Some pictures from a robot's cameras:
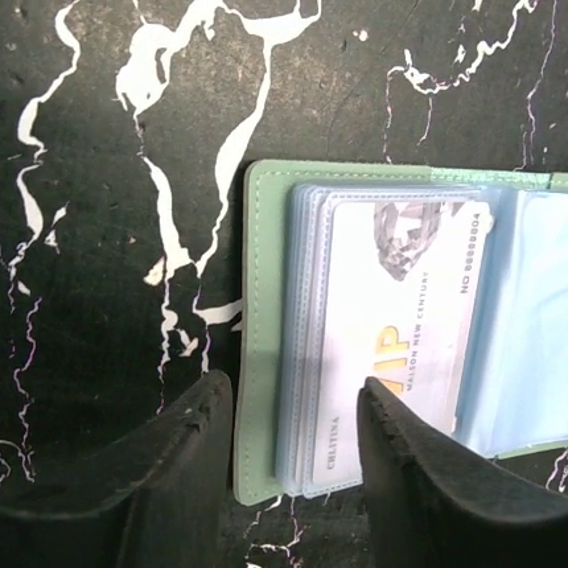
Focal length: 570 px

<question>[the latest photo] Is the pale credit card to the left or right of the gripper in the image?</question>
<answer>right</answer>
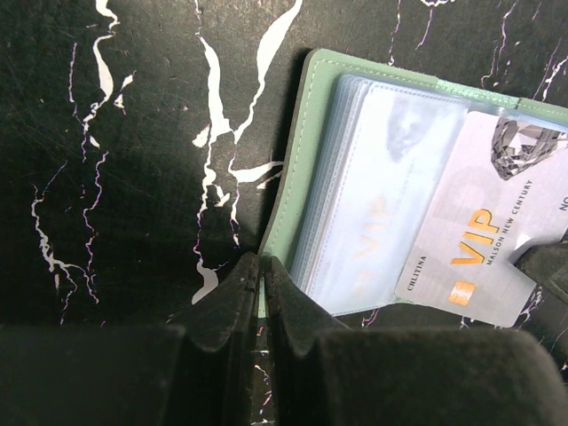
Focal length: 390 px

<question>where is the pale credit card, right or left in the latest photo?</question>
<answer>right</answer>
